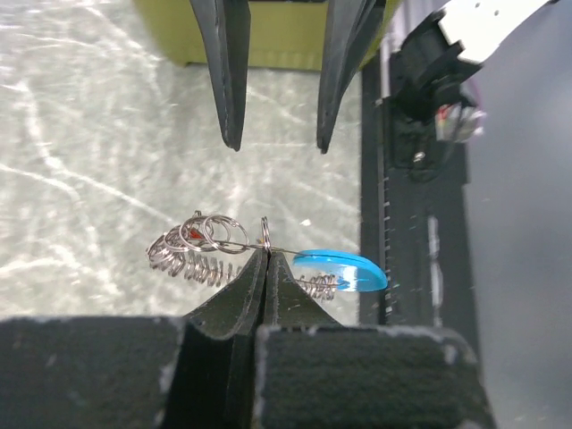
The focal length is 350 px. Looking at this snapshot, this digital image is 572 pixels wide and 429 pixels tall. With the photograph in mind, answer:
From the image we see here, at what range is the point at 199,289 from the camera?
446 millimetres

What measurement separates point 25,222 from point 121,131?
0.576ft

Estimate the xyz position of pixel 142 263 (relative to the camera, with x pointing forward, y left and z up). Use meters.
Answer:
(0.452, 0.185, -0.060)

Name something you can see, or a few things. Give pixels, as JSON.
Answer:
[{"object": "keyring", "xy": [202, 246]}, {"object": "blue key", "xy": [344, 268]}]

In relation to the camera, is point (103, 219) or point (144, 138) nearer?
point (103, 219)

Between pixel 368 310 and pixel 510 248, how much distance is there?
0.218 metres

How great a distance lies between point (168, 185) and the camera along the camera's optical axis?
0.484 metres

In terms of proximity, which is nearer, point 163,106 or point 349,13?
point 349,13

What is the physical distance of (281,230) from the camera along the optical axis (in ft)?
1.552

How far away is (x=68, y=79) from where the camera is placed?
0.525m

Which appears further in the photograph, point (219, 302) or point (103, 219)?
point (103, 219)

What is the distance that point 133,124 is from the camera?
0.508m

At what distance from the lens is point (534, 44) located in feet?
1.908

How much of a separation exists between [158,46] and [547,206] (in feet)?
1.986

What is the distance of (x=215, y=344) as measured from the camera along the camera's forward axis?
1.67 inches

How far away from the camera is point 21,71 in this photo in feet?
1.723

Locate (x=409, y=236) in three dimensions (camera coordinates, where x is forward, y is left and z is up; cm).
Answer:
(47.7, -17.0, -2.7)

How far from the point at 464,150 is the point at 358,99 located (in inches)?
6.88
